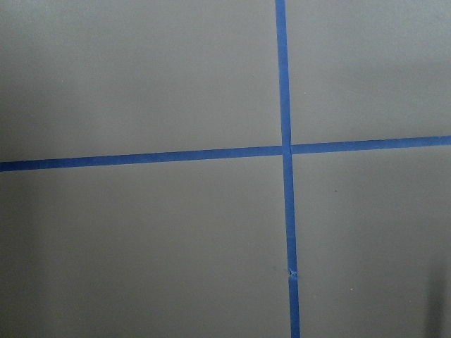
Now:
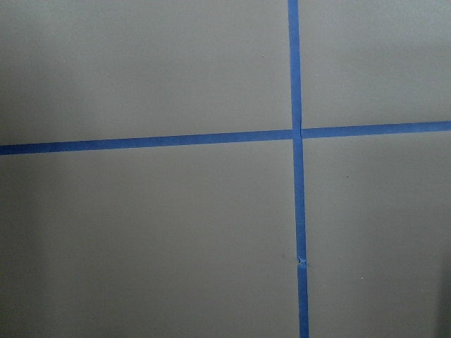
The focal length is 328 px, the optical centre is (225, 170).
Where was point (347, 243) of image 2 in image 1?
[337, 256]
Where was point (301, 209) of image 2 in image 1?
[291, 222]
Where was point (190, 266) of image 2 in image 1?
[184, 278]
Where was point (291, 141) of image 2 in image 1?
[281, 156]
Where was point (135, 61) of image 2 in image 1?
[130, 81]
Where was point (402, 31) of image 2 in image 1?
[387, 51]
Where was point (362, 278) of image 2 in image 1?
[352, 289]
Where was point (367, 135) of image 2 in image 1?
[354, 151]
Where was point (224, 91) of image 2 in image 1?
[216, 109]
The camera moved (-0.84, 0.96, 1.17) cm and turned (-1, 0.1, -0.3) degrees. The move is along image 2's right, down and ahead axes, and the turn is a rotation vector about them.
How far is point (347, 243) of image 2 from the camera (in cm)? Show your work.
Same point in image 1: (337, 256)
Lens distortion: small
Corrected for the turn = (337, 256) rotated by (1, -0.1, 0.3) degrees = (335, 250)
Parallax in x = 335 - 347 = -12 px
Pixels from centre = 335 - 225 = 110 px
Depth = (focal length * move right - pixels from centre * move ahead) / parallax = (328 * (-0.84) - 110 * 1.17) / (-12) = (-275.52 - 128.7) / (-12) = -404.22 / (-12) = 33.7 cm
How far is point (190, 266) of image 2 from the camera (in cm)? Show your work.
Same point in image 1: (184, 278)
Lens distortion: small
Corrected for the turn = (184, 278) rotated by (1, -0.1, 0.3) degrees = (183, 271)
Parallax in x = 183 - 190 = -7 px, too small to triangulate
Depth ~ 34.9 cm
